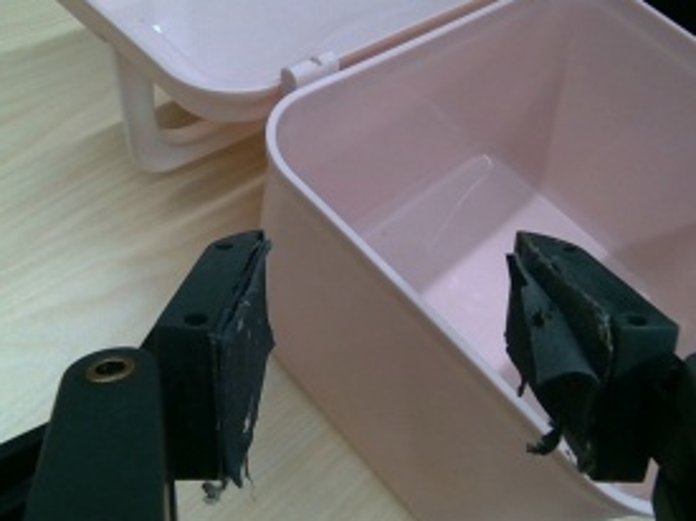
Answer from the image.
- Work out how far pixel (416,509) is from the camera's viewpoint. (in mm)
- 230mm.
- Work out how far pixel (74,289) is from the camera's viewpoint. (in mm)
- 258mm.
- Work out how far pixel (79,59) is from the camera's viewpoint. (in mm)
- 333mm.
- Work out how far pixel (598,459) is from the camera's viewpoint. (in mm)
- 80mm.
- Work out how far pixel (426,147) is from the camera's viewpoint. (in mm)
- 294mm.
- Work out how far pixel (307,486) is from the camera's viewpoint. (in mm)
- 236mm.
